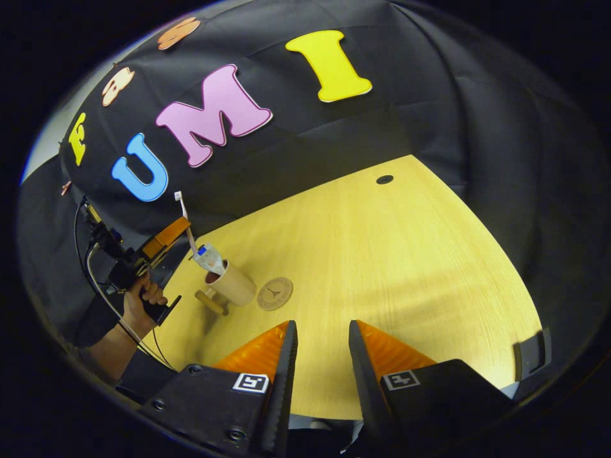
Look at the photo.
Tell which is farther away: the point at (313,263) or the point at (184,182).
(A) the point at (313,263)
(B) the point at (184,182)
B
Range to the point at (468,311)?
(A) 2in
(B) 3in
(C) 6in
(D) 12in
C
The point at (440,126) closer than 40in to the lens?
(A) No
(B) Yes
B
